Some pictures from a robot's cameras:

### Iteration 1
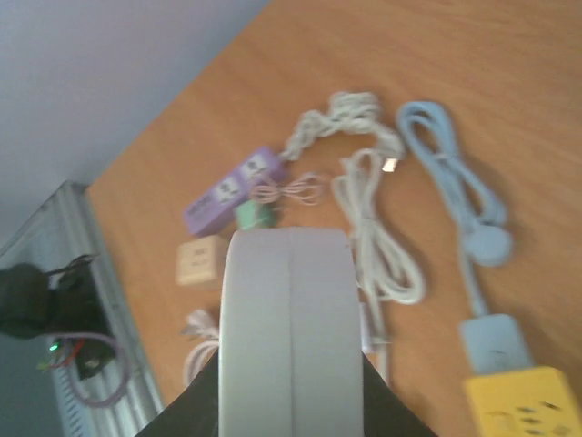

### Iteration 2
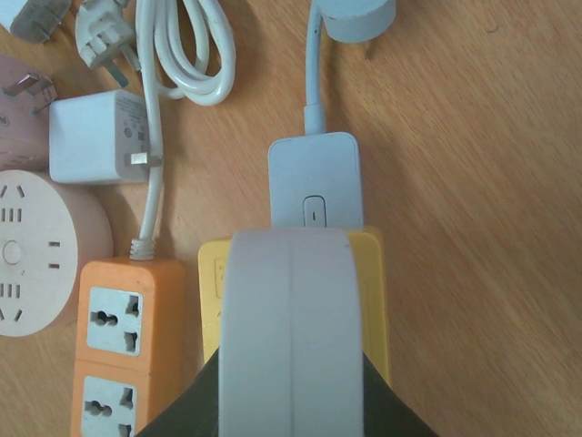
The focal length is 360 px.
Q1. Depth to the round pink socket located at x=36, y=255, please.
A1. 20.7 cm.

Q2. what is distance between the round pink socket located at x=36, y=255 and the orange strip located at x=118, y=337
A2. 7.2 cm.

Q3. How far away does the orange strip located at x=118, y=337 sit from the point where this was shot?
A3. 19.0 cm.

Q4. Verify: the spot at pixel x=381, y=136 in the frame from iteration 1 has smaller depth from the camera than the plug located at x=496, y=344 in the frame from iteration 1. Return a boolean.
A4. False

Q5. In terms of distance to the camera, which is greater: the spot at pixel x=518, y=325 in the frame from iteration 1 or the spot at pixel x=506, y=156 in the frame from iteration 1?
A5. The spot at pixel x=506, y=156 in the frame from iteration 1.

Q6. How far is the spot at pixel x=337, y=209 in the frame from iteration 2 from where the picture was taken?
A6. 16.4 cm.

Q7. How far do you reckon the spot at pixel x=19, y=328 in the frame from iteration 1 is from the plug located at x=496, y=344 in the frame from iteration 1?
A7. 55.4 cm.

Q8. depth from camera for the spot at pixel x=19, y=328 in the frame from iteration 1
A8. 46.3 cm.

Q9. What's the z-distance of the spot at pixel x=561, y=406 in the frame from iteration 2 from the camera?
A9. 16.5 cm.

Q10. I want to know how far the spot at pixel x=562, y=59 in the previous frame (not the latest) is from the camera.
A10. 38.5 cm.

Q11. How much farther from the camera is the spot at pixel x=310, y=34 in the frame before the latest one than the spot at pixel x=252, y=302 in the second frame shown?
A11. 51.6 cm.

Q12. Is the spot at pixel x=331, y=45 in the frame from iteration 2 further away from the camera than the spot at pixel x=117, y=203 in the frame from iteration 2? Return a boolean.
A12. False

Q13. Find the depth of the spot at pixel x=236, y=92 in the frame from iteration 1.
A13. 60.7 cm.

